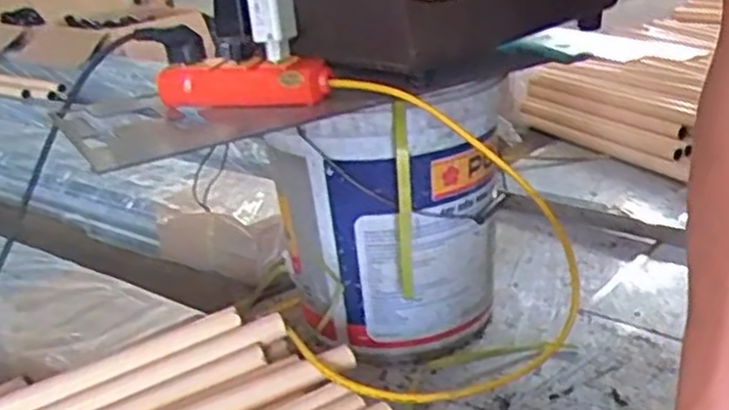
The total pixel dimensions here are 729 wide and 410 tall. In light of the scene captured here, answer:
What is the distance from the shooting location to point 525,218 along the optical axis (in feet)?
4.122

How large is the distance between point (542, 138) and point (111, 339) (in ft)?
3.384

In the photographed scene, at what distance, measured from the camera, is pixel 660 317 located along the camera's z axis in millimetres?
971

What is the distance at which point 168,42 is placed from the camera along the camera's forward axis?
0.771 meters

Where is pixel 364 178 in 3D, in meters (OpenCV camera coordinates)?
(0.001, -0.027, 0.832)

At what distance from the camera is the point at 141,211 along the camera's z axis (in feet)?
4.271

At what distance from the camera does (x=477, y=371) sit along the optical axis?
0.901 m

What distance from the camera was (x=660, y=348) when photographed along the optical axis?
907 millimetres

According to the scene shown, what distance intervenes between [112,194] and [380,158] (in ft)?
2.098

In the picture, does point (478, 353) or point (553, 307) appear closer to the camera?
point (478, 353)

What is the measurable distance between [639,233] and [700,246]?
0.860 metres

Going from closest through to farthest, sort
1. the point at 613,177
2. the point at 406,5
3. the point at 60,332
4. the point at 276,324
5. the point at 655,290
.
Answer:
the point at 406,5, the point at 276,324, the point at 60,332, the point at 655,290, the point at 613,177

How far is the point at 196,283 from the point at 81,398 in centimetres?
39.5

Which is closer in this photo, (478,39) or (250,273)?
(478,39)

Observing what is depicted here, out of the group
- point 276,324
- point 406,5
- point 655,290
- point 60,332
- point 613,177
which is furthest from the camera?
point 613,177

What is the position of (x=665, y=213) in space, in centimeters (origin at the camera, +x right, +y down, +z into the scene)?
(51.8, 1.4, 131.4)

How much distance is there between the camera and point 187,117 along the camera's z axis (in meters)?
0.763

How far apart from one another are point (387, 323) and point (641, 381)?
11.62 inches

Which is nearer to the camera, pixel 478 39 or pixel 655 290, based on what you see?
pixel 478 39

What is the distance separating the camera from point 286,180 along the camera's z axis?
3.050 ft

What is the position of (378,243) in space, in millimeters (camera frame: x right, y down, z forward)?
(16, 43, 870)

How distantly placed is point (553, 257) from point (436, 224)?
346 millimetres

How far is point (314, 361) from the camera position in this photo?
78.8 cm
